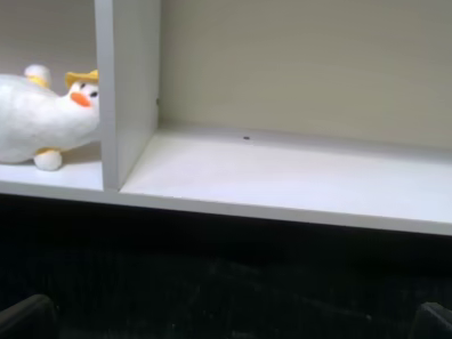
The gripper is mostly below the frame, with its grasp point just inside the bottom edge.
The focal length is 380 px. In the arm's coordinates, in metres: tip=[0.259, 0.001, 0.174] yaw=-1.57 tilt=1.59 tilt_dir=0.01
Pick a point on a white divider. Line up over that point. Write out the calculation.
White divider: at (128, 85)
Where the gripper would land: below the image
Error right in the image ≈ -0.093 m
Error up in the image ≈ 0.235 m
Image right, in the arm's axes = (cos(yaw), sin(yaw)) = (cos(-1.57), sin(-1.57)) = (0.001, -1.000)
Image up, in the arm's axes = (-sin(yaw), cos(yaw)) = (1.000, 0.001)
Move = error right * image right + error up * image up = -0.093 * (0.001, -1.000) + 0.235 * (1.000, 0.001) = (0.235, 0.093) m
Target = tip + move = (0.259, 0.001) + (0.235, 0.093) = (0.494, 0.094) m
Length of the move = sqrt(0.235^2 + 0.093^2) = 0.253 m
Already lined up (within 0.02 m)? 0.253 >= 0.02, so no
